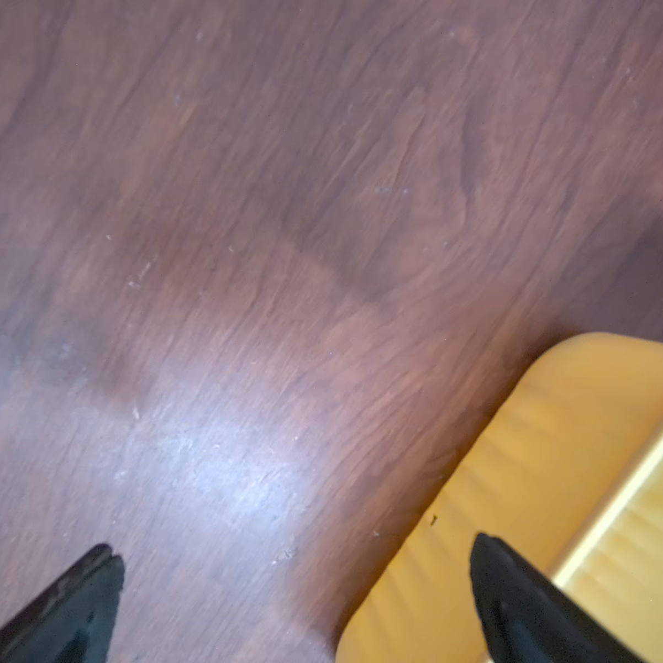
the yellow tray near (x=649, y=466) left/right of gripper ... right
forward distance from fingertips along the gripper's axis to the yellow tray near (x=649, y=466) ... 0.031 metres
